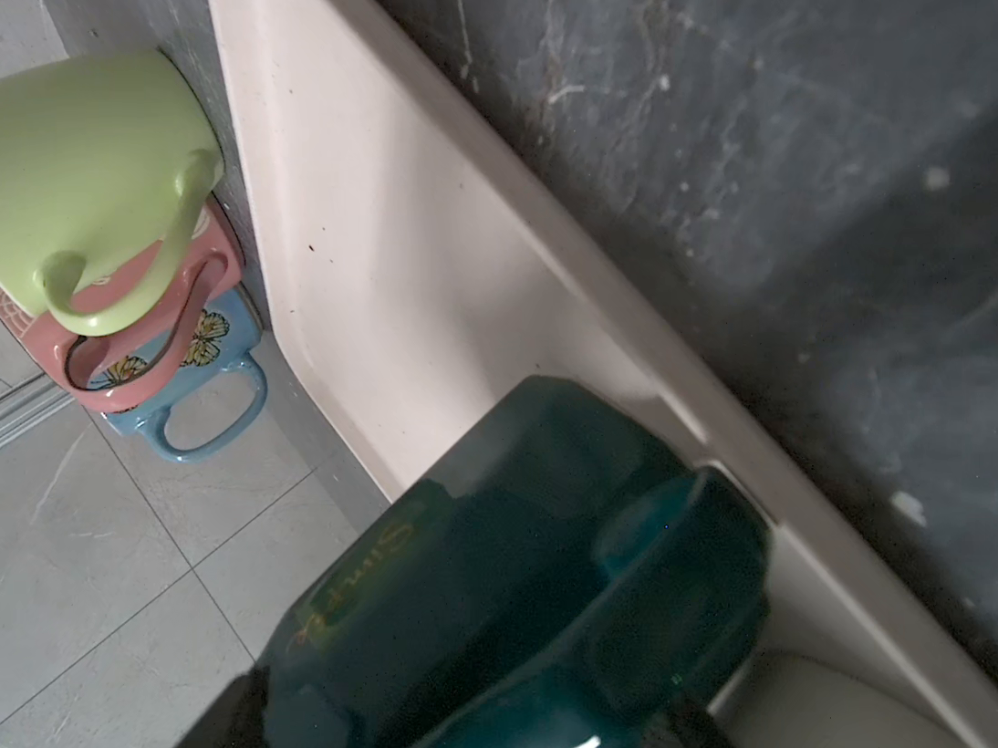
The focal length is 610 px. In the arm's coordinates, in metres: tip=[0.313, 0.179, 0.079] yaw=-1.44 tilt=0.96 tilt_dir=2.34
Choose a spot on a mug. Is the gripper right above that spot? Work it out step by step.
Mug: pixel (65, 161)
Where the gripper would land: (465, 705)
Error right in the image ≈ -0.236 m
Error up in the image ≈ -0.050 m, after correcting for the viewing angle (in raw pixels, the point is above the landing spot)
Image right, in the arm's axes = (cos(yaw), sin(yaw)) = (cos(-1.44), sin(-1.44)) = (0.130, -0.991)
Image up, in the arm's axes = (-sin(yaw), cos(yaw)) = (0.991, 0.130)
Move = error right × image right + error up × image up = -0.236 × (0.130, -0.991) + (-0.050) × (0.991, 0.130) = (-0.080, 0.227) m
New position = tip + move = (0.313, 0.179) + (-0.080, 0.227) = (0.233, 0.406) m
Distance to move = √((-0.080)² + 0.227²) = 0.241 m
Lined up (within 0.02 m)? 0.241 ≥ 0.02, so no
